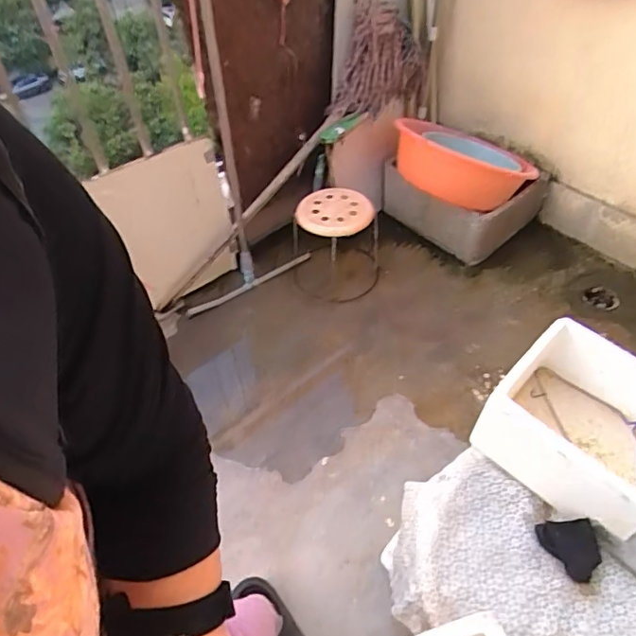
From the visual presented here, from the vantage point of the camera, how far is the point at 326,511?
1272 millimetres

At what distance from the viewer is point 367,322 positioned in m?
1.748

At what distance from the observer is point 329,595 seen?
113.3 centimetres

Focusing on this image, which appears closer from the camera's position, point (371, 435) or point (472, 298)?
point (371, 435)

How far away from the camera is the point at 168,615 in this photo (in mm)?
320

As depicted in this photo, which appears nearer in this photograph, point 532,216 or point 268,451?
point 268,451

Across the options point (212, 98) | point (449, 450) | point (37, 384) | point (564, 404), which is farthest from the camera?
point (212, 98)

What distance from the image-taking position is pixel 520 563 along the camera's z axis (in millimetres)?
993

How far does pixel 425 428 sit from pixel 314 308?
23.77 inches

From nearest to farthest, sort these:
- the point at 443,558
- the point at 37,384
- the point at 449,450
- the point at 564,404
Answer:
the point at 37,384, the point at 443,558, the point at 564,404, the point at 449,450

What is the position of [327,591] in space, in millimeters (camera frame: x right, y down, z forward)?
(22, 590, 1141)

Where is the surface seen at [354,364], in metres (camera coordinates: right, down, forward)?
(0.124, 0.159, 1.792)

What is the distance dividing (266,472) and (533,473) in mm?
632

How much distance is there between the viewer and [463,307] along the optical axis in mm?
1640

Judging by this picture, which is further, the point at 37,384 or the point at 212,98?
the point at 212,98

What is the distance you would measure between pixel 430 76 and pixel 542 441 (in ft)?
3.684

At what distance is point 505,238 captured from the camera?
168.5 centimetres

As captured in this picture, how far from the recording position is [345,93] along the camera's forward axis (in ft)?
5.453

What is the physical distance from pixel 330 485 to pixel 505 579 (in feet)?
1.547

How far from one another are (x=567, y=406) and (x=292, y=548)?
0.688 metres

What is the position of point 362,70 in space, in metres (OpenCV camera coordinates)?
(0.126, -0.709, 1.517)

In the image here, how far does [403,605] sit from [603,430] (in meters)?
0.542

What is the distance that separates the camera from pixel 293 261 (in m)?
1.840
